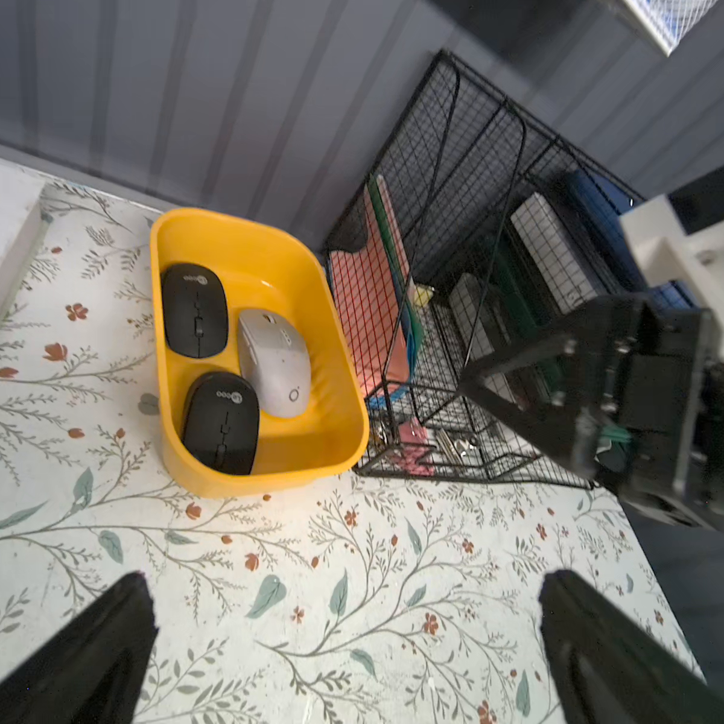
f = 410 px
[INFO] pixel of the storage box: <304, 441>
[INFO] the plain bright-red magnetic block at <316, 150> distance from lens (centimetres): No plain bright-red magnetic block visible
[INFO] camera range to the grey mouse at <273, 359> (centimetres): 35
